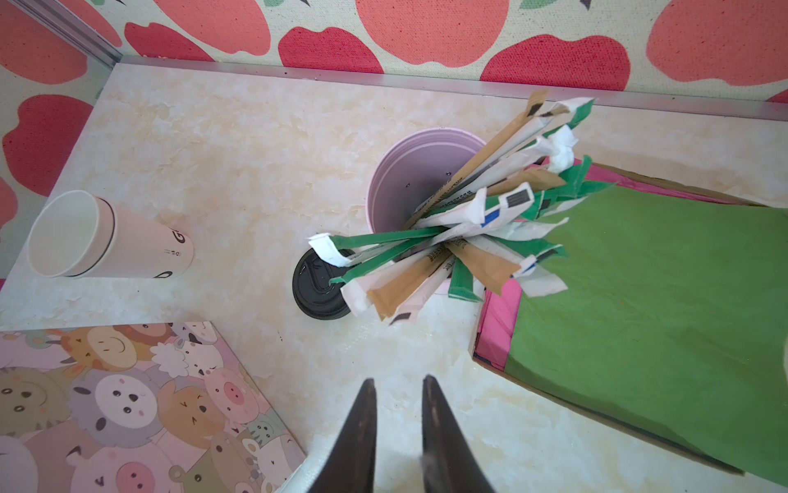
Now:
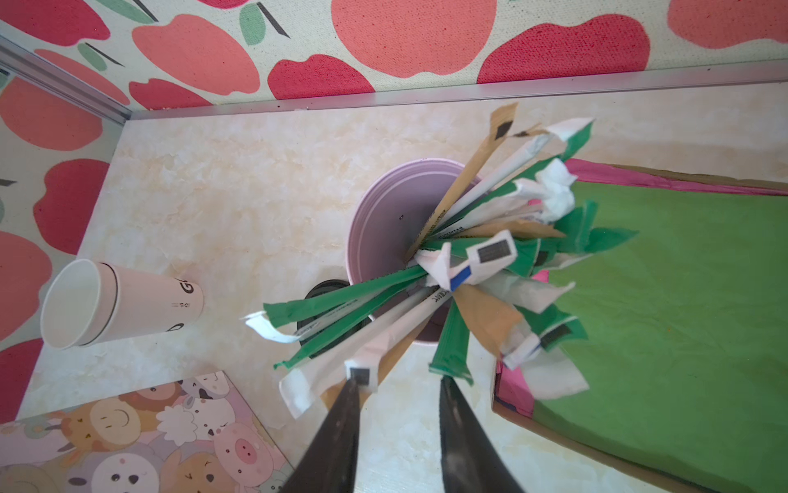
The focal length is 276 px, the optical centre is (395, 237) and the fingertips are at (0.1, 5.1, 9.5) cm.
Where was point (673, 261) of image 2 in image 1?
[630, 248]
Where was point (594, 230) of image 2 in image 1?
[585, 182]
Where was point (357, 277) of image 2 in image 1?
[374, 229]
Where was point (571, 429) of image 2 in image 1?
[535, 379]
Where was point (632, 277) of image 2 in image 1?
[597, 258]
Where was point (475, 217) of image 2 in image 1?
[490, 176]
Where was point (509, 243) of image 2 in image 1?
[529, 192]
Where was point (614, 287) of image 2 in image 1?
[582, 265]
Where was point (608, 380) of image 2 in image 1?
[570, 340]
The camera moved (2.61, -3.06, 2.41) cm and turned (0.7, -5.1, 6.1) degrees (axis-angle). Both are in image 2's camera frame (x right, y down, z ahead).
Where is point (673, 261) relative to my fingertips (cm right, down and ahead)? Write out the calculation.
Same point in image 1: (630, 248)
Lens distortion: small
Without the rotation = (630, 248) rotated by (-0.7, 5.1, -6.1) degrees = (676, 224)
Parallax in y = 224 - 261 = -37 px
Pixels from centre = 224 - 237 = -13 px
Depth = (focal length × move down - pixels from centre × move ahead) / parallax = (276 × (-3.06) - (-13) × 2.41) / (-37) = (-844.56 - (-31.33)) / (-37) = -813.23 / (-37) = 22.0 cm
Right of the camera = (x - centre x) × depth / focal length = (673 - 395) × 22.0 / 276 = 22.2 cm
Down from the camera = (y - centre y) × depth / focal length = (261 - 237) × 22.0 / 276 = 1.9 cm
Offset = (right, down, depth) - fingertips = (22.2, 1.9, 22.0) - (0.1, 5.1, 9.5) = (22.1, -3.2, 12.5) cm
Would the fingertips close on that exact spot? no
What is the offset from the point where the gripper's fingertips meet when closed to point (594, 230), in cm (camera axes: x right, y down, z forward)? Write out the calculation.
Same point in image 1: (585, 182)
Lens distortion: small
Without the rotation = (585, 182) rotated by (-0.7, 5.1, -6.1) degrees = (616, 159)
Parallax in y = 159 - 230 = -71 px
Pixels from centre = 159 - 237 = -78 px
Depth = (focal length × move down - pixels from centre × move ahead) / parallax = (276 × (-3.06) - (-78) × 2.41) / (-71) = (-844.56 - (-187.98)) / (-71) = -656.58 / (-71) = 9.2 cm
Right of the camera = (x - centre x) × depth / focal length = (594 - 395) × 9.2 / 276 = 6.6 cm
Down from the camera = (y - centre y) × depth / focal length = (230 - 237) × 9.2 / 276 = -0.2 cm
Offset = (right, down, depth) - fingertips = (6.6, -0.2, 9.2) - (0.1, 5.1, 9.5) = (6.5, -5.3, -0.3) cm
Would the fingertips close on that exact spot? no
